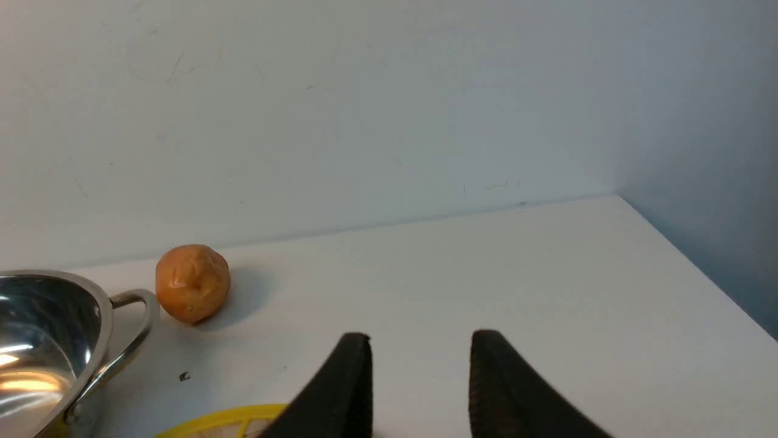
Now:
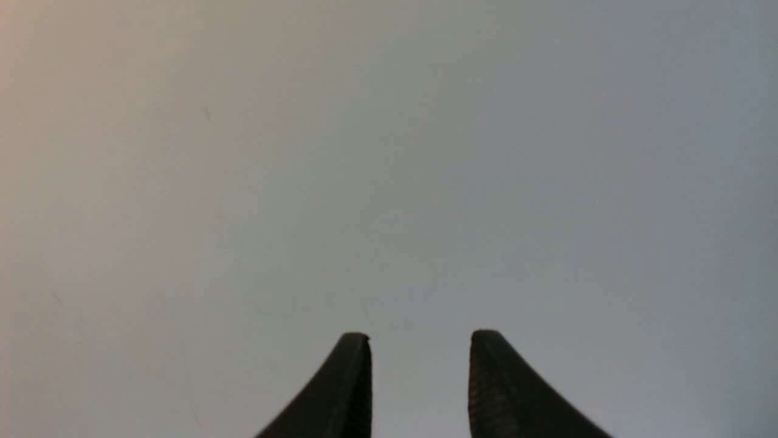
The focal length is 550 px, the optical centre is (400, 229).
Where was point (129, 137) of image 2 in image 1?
out of view
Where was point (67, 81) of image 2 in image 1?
out of view
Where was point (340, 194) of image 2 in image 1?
out of view
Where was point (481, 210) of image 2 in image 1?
out of view
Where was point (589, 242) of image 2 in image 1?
out of view
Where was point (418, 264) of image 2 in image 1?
[326, 24]
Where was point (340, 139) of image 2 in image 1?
out of view
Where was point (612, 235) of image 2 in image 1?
out of view
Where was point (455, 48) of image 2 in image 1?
out of view
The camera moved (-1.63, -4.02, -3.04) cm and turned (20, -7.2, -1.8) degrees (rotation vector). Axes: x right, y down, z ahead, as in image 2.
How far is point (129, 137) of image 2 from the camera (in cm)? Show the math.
Match in image 1: out of view, so can't triangulate
Depth by eye ≈ 54.9 cm
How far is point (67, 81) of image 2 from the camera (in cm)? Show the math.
Match in image 1: out of view, so can't triangulate
Depth by eye ≈ 53.5 cm
